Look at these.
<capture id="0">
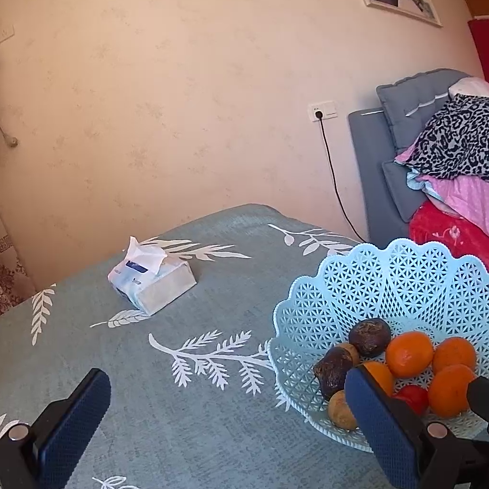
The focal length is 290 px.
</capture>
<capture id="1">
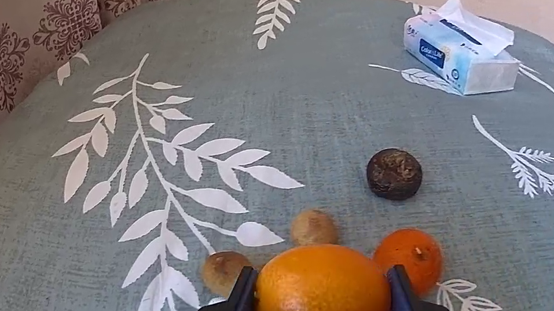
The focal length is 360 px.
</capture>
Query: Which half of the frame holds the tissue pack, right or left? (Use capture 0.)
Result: left
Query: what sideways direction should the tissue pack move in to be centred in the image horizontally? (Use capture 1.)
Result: left
